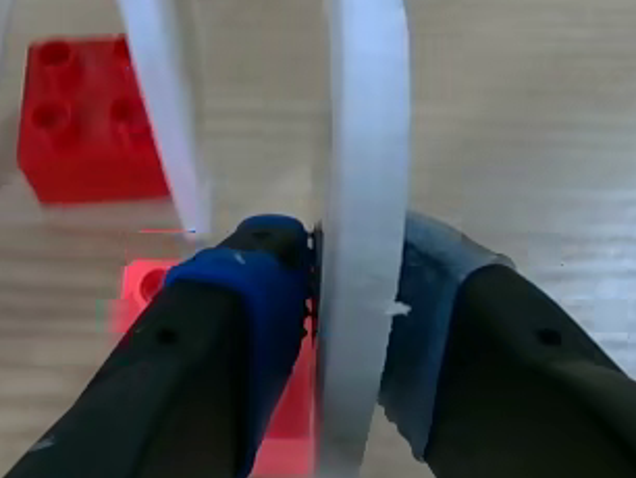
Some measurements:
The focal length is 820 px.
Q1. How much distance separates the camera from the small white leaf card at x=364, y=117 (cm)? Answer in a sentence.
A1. The estimated depth of the small white leaf card at x=364, y=117 from the camera is 9.3 centimeters.

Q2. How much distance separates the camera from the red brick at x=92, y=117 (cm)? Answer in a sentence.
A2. The estimated depth of the red brick at x=92, y=117 from the camera is 16.6 centimeters.

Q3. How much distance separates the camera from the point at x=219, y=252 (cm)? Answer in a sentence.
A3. The estimated depth of the point at x=219, y=252 from the camera is 12.9 centimeters.

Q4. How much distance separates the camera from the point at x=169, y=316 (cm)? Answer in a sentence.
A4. The estimated depth of the point at x=169, y=316 from the camera is 11.3 centimeters.

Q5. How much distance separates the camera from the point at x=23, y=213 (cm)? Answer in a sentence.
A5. The estimated depth of the point at x=23, y=213 from the camera is 17.6 centimeters.

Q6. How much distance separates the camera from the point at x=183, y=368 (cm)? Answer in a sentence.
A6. The estimated depth of the point at x=183, y=368 from the camera is 10.2 centimeters.

